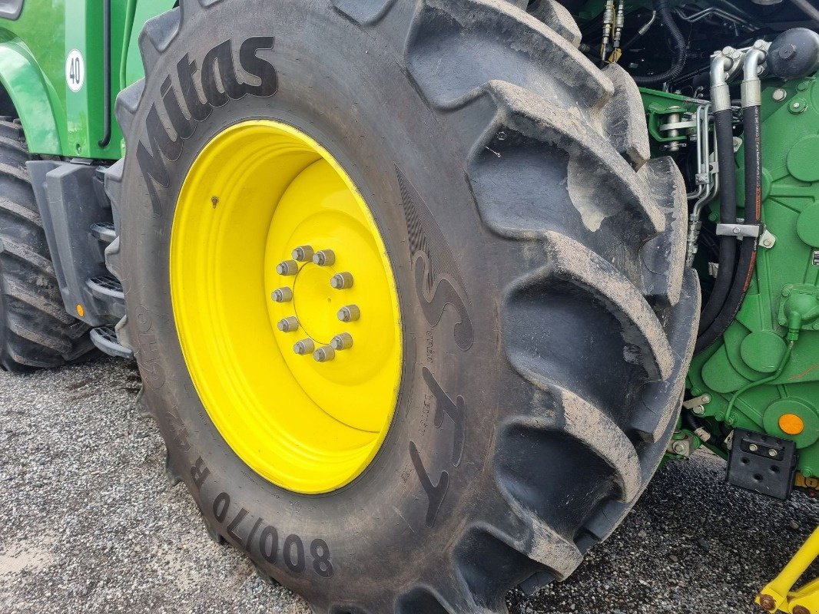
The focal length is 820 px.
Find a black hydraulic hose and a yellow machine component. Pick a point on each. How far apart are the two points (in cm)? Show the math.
Black hydraulic hose: at (746, 241), depth ≈ 211.5 cm
Yellow machine component: at (285, 307), depth ≈ 253.4 cm
Offset in the image plane ≈ 125.7 cm
Depth offset = 253.4 - 211.5 = 41.9 cm
Total distance = sqrt(offset in the image plane^2 + depth offset^2) = sqrt(125.7^2 + 41.9^2) = 132.5 cm
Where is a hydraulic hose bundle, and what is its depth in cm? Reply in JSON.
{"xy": [727, 225], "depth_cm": 211.8}
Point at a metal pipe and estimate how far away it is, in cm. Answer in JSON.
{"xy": [720, 82], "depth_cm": 207.6}
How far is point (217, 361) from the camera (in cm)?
253.4
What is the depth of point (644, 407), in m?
1.853
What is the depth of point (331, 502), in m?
2.110
